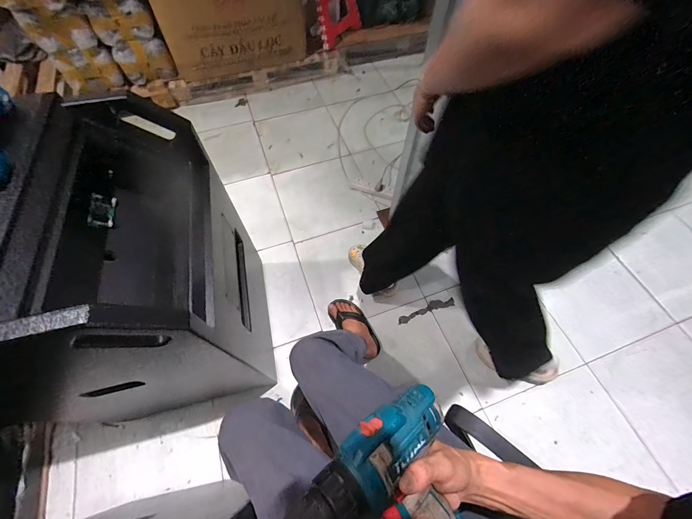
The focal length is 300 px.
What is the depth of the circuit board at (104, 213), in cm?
62.2
